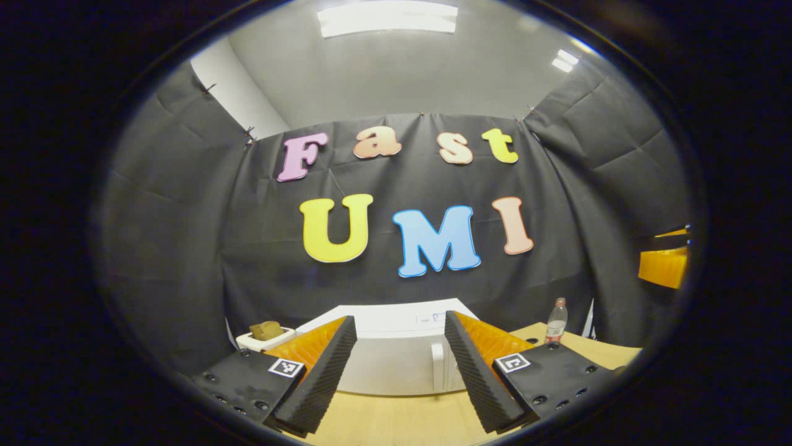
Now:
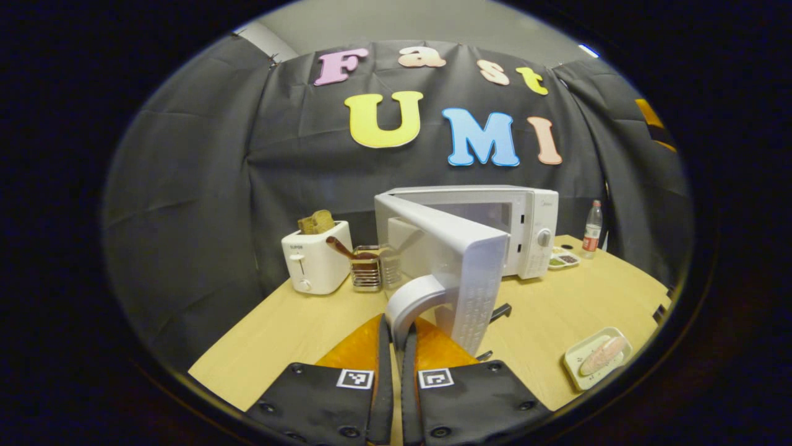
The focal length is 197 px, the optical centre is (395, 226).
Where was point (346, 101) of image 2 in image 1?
[301, 207]
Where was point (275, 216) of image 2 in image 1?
[246, 309]
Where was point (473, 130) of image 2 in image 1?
[426, 235]
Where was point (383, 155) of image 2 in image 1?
[336, 268]
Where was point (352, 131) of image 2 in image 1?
[305, 243]
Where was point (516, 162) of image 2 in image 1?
[476, 262]
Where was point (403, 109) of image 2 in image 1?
[352, 218]
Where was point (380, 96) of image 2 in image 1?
[331, 202]
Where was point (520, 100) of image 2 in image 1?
[483, 180]
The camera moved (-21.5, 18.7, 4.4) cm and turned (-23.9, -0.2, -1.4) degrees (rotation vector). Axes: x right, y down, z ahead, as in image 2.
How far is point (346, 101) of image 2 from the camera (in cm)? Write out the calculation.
In image 1: (301, 207)
Lens distortion: too large to triangulate
Depth ≈ 72.9 cm
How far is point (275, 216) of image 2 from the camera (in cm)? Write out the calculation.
In image 1: (246, 309)
Lens distortion: too large to triangulate
Depth ≈ 78.2 cm
